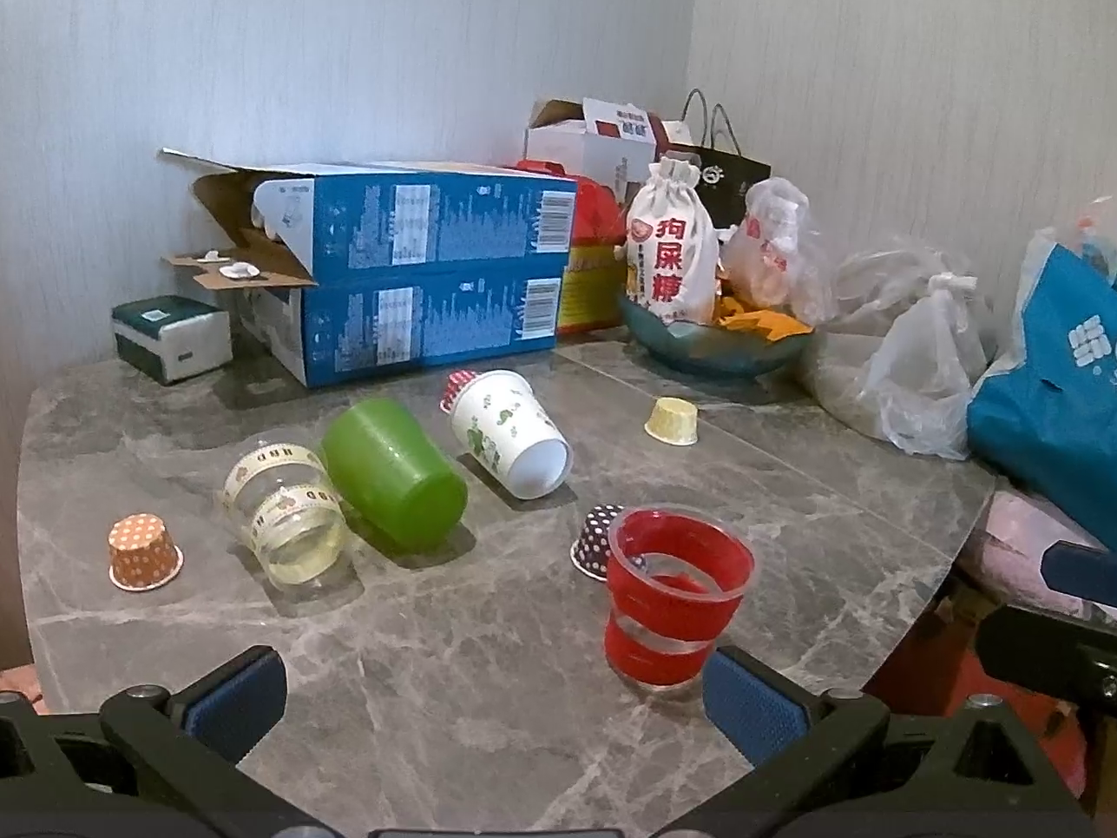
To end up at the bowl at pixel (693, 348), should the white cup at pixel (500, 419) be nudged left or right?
right
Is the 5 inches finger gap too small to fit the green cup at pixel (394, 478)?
No
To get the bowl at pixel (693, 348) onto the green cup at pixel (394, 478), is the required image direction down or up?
down
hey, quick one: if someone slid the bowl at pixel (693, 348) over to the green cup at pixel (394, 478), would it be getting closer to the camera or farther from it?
closer
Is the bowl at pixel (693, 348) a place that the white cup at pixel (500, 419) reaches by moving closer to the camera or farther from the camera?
farther
